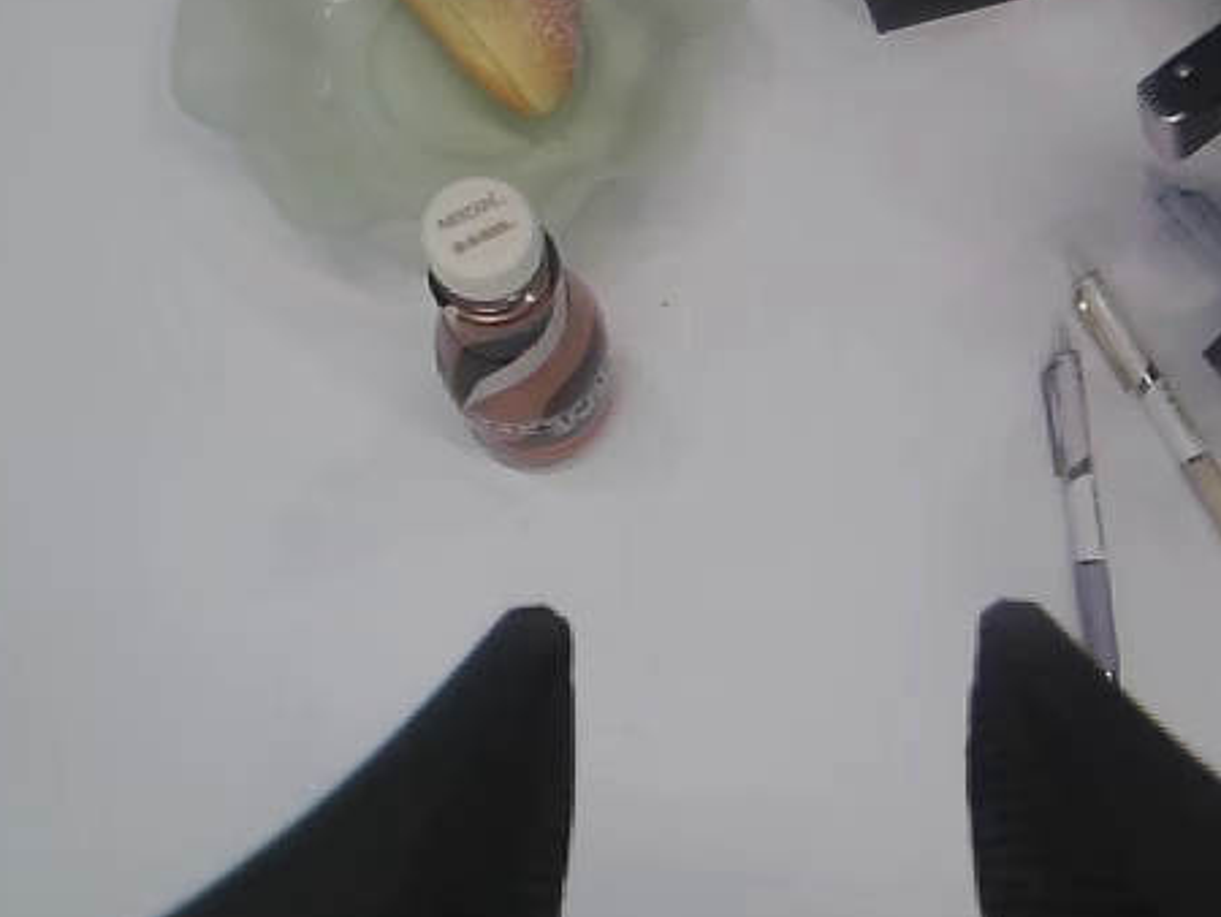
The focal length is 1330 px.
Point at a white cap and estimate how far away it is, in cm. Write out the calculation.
Position in the image: (478, 229)
Endpoints: (482, 180), (482, 299)
Size in pixels = 299 - 180 = 119 px
Real size: about 3.3 cm
Distance from the camera = focal length * real size / size in pixels = 1330 * 3.3 / 119 = 36.9 cm
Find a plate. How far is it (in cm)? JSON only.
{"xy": [302, 61], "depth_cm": 54.7}
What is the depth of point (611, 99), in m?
0.562
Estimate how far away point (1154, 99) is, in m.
0.448
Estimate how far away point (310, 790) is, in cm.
47.0
